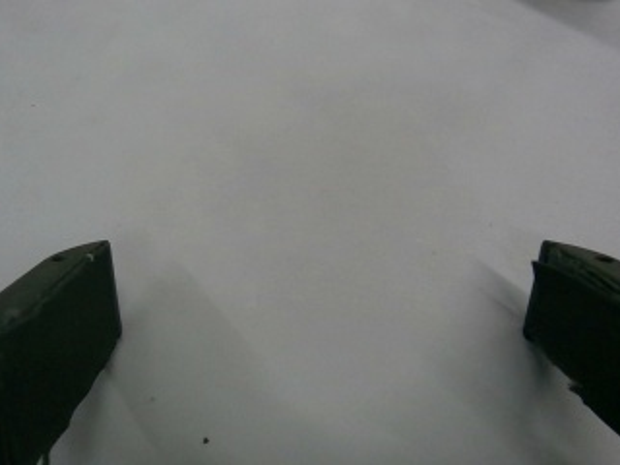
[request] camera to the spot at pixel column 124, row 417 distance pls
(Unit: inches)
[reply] 3.4 in.
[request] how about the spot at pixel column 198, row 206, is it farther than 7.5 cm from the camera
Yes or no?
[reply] Yes.
